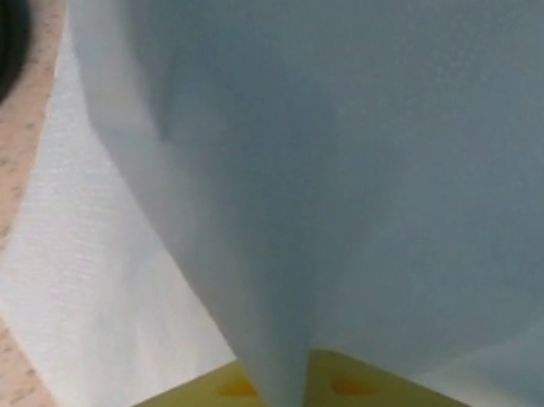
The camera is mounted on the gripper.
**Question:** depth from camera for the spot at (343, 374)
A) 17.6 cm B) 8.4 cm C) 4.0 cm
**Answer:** B

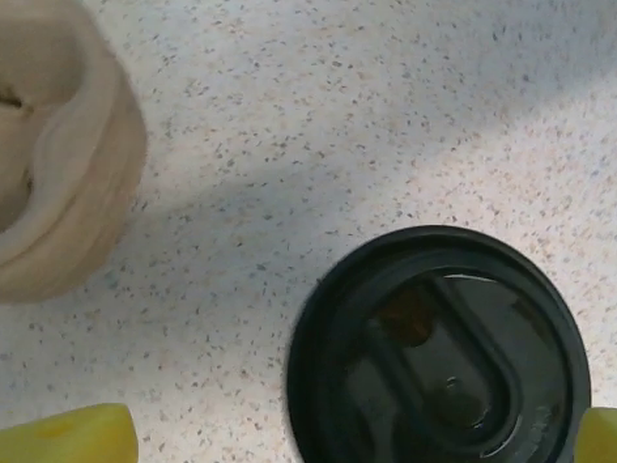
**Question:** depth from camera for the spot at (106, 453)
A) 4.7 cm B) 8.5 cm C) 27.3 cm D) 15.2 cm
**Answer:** B

